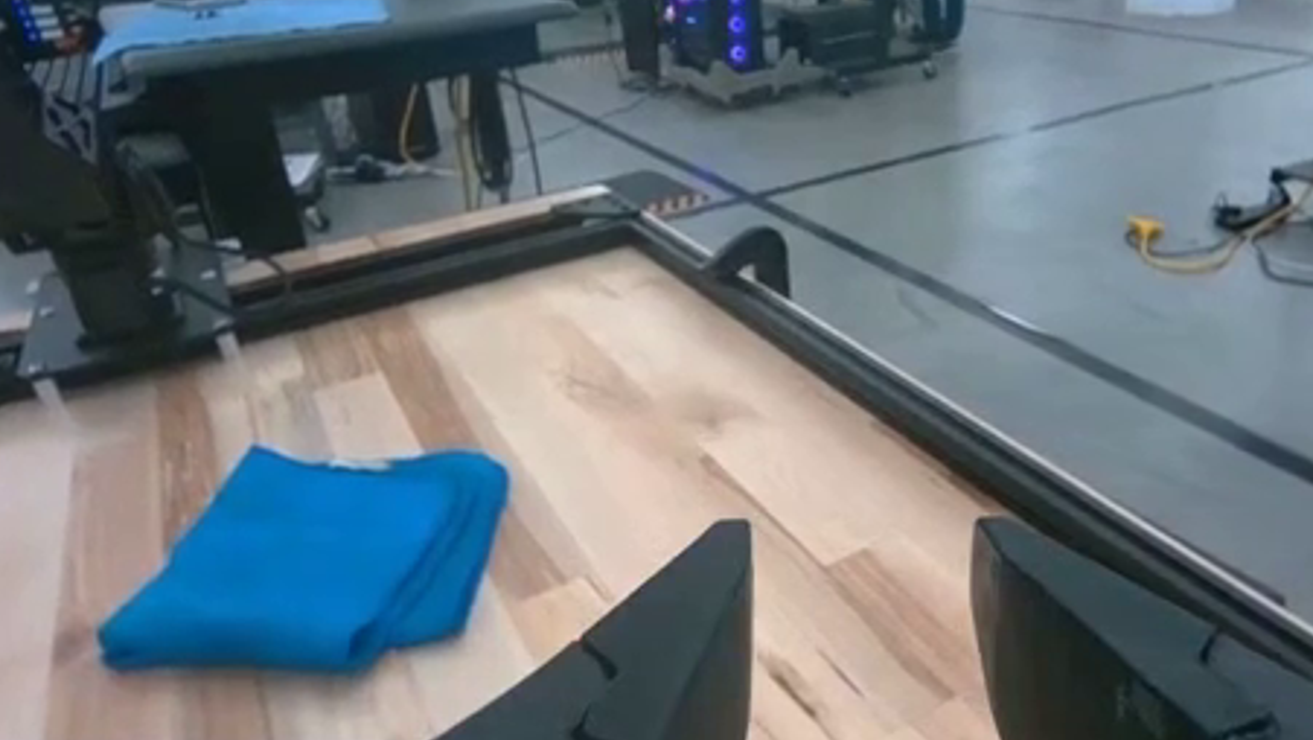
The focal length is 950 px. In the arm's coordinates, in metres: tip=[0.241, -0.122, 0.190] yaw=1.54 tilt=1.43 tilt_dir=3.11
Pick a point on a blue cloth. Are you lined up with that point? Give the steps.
Blue cloth: at (315, 555)
Spot straight below the gripper: below the picture
Gap right in the picture ~ -0.222 m
Gap up in the picture ~ 0.257 m
Picture right, in the arm's axes = (cos(yaw), sin(yaw)) = (cos(1.54), sin(1.54)) = (0.031, 1.000)
Picture up, in the arm's axes = (-sin(yaw), cos(yaw)) = (-1.000, 0.031)
Move = gap right * picture right + gap up * picture up = -0.222 * (0.031, 1.000) + 0.257 * (-1.000, 0.031) = (-0.264, -0.214) m
Goal = tip + move = (0.241, -0.122) + (-0.264, -0.214) = (-0.023, -0.336) m
Length of the move = sqrt((-0.264)**2 + (-0.214)**2) = 0.340 m
Lined up (within 0.02 m)? 0.340 >= 0.02, so no
